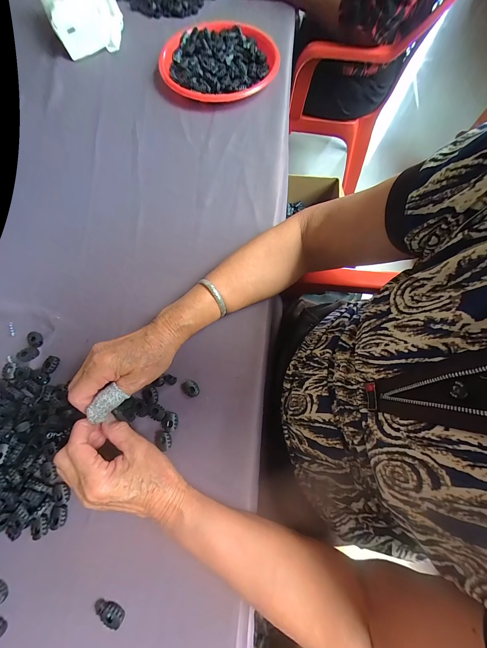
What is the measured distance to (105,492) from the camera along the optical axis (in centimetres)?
21.8

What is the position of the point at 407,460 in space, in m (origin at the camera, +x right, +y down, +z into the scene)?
(0.130, 0.109, 0.194)

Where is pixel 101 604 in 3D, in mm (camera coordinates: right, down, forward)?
(-148, 293, 255)

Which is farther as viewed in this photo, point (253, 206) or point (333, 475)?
point (253, 206)

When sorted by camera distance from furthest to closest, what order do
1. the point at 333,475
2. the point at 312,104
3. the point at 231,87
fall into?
the point at 312,104, the point at 231,87, the point at 333,475

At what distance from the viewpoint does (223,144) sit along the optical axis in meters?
0.43

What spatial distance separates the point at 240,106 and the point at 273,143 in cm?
8.6

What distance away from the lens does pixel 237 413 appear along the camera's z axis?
315 millimetres

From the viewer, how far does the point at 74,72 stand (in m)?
0.49

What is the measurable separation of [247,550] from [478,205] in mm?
350

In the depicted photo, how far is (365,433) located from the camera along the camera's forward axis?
0.23 metres

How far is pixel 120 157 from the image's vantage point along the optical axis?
0.44 metres

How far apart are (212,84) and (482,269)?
54.0 centimetres

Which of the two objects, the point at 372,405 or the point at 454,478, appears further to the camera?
the point at 372,405

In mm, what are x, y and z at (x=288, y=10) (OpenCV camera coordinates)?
(98, -679, 529)

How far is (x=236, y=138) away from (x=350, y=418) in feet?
1.59

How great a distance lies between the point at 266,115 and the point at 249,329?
394 millimetres

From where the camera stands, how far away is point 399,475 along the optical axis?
0.20 meters

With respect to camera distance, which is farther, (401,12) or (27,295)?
(401,12)

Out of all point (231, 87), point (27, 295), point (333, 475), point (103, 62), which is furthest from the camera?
point (103, 62)

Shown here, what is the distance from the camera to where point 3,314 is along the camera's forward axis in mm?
349

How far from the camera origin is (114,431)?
0.26 meters

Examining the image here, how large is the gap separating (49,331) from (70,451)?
0.19 m
